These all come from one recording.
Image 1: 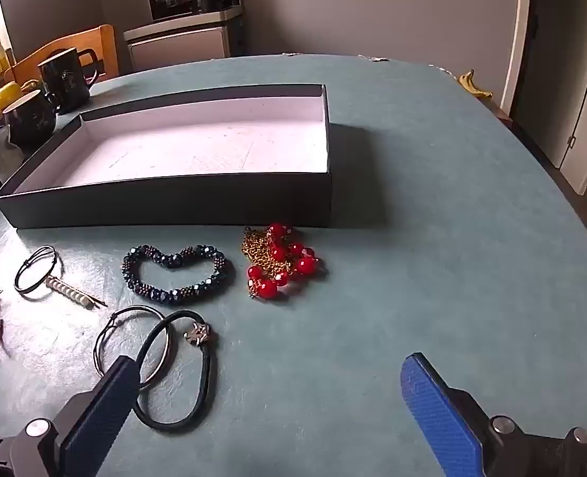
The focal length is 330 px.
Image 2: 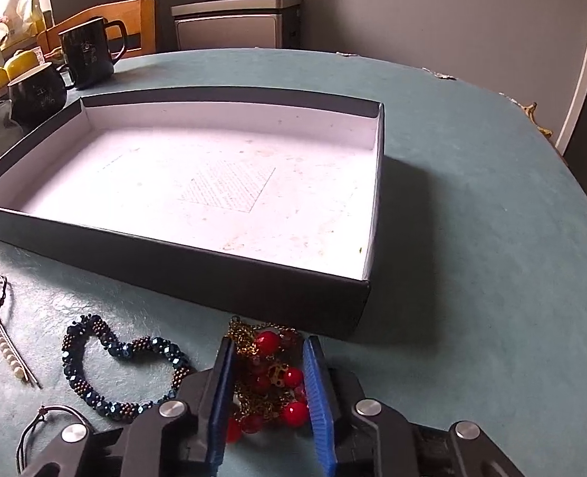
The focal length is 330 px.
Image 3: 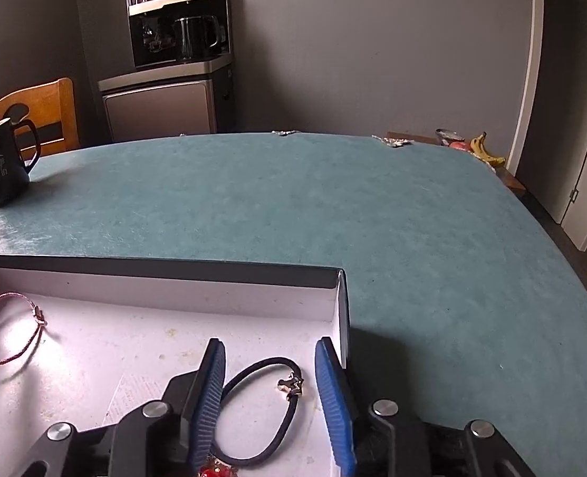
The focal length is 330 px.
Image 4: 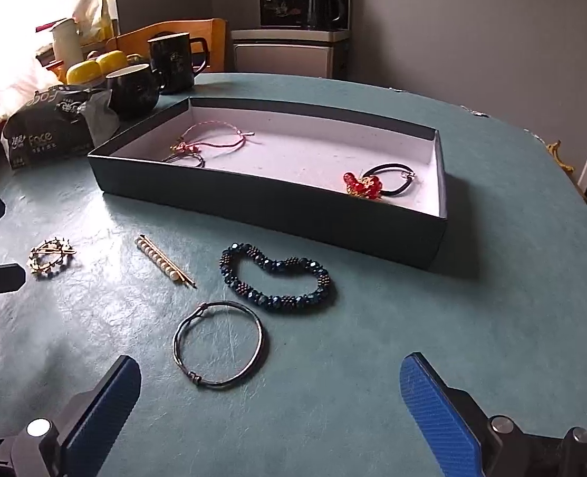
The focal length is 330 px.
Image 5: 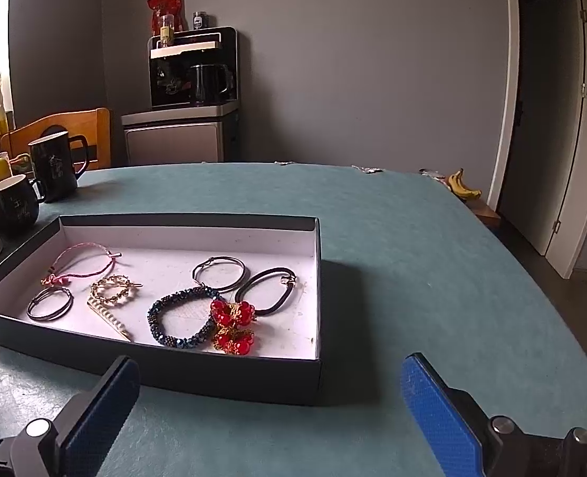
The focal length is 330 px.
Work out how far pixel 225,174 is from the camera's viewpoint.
55.6 cm.

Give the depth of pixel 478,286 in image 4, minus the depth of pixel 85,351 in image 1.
4.7 cm.

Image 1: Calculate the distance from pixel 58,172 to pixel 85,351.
25.0 cm.

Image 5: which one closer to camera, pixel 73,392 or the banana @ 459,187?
Pixel 73,392.

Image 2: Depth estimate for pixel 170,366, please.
12.3 cm.

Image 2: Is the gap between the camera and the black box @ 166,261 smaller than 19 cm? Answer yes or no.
Yes.

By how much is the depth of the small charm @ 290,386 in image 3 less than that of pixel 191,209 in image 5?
26.5 cm.

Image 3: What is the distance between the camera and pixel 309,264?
23.4 cm.

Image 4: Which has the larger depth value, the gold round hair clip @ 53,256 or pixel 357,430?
The gold round hair clip @ 53,256.

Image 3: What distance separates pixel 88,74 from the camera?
115.3 cm.

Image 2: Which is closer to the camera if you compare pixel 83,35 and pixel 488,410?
Pixel 488,410.

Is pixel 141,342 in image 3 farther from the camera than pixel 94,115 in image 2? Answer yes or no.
No.

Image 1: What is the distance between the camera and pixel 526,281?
17.6 cm.

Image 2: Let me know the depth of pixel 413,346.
13.3 cm.

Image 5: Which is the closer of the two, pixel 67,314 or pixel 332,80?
Pixel 67,314.

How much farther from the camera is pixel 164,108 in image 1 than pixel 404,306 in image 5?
6.8 cm.

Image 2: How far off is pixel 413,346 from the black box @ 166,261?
11.3 cm.

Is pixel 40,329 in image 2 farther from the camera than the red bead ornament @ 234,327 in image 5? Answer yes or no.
No.

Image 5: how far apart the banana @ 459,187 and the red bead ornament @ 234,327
118.4 cm.

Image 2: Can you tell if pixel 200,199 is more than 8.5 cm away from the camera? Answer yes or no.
Yes.

